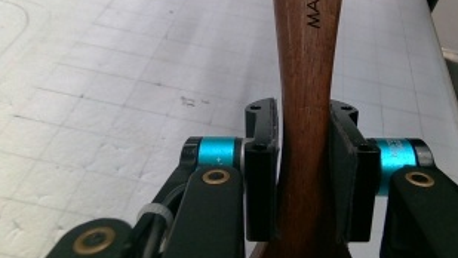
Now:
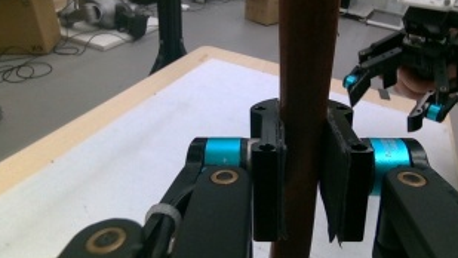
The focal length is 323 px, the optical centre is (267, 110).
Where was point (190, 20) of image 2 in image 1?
out of view
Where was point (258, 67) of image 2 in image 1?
out of view
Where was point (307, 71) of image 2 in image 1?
moved
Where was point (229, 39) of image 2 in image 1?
out of view
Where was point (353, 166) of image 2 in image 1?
on the gripper
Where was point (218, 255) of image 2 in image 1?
on the gripper
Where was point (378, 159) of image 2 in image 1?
on the gripper
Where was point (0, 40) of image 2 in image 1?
out of view
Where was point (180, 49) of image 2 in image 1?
out of view
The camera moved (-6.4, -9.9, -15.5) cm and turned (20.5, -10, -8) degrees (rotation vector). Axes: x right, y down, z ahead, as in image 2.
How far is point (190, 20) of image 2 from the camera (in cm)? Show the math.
Same point in image 1: out of view, so can't triangulate
Depth by eye ≈ 289.9 cm
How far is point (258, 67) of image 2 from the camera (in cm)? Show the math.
Same point in image 1: out of view, so can't triangulate
Depth by eye ≈ 74.6 cm
